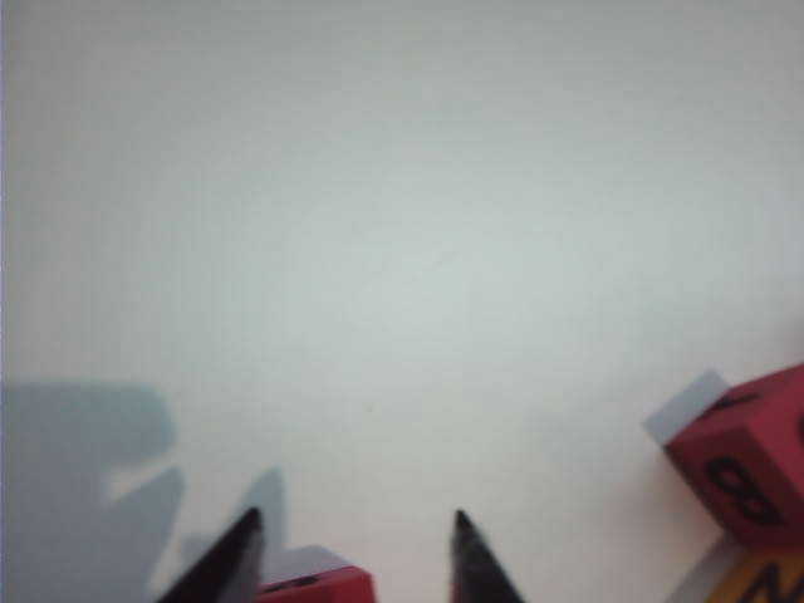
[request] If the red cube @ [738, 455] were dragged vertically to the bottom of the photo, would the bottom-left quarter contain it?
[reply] No.
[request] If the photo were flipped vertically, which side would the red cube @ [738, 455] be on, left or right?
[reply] Right.
